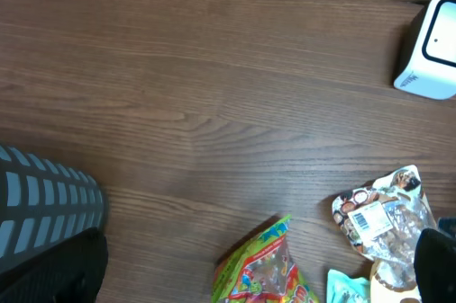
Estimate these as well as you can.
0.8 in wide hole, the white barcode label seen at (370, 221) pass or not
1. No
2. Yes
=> 1
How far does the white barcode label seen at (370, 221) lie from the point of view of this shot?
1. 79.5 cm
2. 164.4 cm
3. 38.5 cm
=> 3
